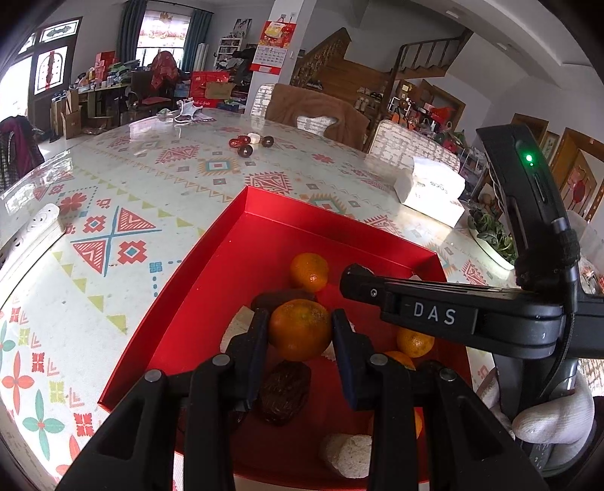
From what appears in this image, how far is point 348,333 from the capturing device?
97 millimetres

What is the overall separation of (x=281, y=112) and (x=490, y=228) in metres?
0.827

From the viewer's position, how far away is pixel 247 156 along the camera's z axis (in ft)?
1.257

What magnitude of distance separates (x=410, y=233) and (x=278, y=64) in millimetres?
2539

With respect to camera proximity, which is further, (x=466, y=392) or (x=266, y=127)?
(x=266, y=127)

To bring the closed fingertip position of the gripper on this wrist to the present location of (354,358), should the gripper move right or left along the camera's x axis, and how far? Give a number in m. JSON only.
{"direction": "right", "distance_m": 0.020}

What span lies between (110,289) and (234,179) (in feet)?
0.754

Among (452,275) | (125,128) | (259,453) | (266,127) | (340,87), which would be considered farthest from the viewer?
(340,87)

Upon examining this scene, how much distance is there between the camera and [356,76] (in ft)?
10.286

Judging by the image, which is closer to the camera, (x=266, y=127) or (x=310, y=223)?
(x=310, y=223)

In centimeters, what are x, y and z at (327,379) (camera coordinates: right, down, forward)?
(1.8, 8.7, 14.5)

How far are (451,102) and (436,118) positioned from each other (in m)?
1.914

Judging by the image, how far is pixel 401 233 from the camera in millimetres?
333

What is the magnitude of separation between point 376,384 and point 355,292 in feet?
0.289

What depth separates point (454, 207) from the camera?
39.2cm

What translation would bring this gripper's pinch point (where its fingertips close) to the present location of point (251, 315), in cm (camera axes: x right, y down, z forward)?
(-3.1, 0.3, 0.8)

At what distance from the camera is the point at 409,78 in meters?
3.191

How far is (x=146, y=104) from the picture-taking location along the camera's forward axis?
6.664ft

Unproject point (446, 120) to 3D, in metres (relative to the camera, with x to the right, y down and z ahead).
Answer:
(1.957, -1.813, 2.290)

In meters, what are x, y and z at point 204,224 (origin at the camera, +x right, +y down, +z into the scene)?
(-0.103, -0.032, 0.231)

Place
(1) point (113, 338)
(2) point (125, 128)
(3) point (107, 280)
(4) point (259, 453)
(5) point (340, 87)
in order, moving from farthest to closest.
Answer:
(5) point (340, 87), (2) point (125, 128), (3) point (107, 280), (1) point (113, 338), (4) point (259, 453)

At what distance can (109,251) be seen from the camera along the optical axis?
16.8cm

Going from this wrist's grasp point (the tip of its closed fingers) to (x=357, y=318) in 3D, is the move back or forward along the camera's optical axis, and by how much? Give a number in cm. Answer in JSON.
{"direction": "forward", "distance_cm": 6.1}

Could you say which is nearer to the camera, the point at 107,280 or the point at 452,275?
the point at 107,280

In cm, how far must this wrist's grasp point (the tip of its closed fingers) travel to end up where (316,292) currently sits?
7.2

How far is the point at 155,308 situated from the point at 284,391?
3.51 inches

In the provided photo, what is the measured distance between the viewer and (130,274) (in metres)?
0.160
